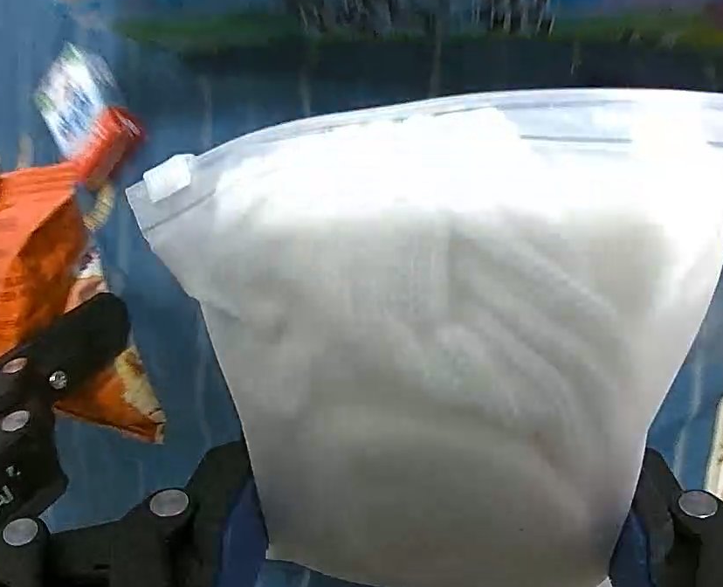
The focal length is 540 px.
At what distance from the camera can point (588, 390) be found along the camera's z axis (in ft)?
0.243

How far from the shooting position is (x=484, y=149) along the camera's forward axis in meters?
0.072

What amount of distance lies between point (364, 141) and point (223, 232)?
29 millimetres

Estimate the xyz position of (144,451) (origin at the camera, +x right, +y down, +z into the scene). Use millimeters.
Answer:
(-173, 124, 386)

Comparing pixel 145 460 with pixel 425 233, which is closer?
pixel 425 233

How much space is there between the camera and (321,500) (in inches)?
3.79

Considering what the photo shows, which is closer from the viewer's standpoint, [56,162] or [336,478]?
[336,478]

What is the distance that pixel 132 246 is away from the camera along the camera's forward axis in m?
0.364

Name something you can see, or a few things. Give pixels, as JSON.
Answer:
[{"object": "orange packet", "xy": [9, 268]}]

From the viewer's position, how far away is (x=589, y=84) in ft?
0.785

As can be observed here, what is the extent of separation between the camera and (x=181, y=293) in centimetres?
34.9

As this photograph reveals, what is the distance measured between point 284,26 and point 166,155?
0.465 ft

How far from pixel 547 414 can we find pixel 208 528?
59 mm

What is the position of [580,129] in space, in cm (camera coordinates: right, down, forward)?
(3.0, -2.3, 6.7)

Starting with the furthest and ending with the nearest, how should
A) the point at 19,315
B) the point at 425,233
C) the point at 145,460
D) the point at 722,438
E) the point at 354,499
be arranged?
the point at 145,460, the point at 722,438, the point at 19,315, the point at 354,499, the point at 425,233

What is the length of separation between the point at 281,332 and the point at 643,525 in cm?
6.8

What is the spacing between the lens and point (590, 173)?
6.6 centimetres

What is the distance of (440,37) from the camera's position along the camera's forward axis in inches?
9.94
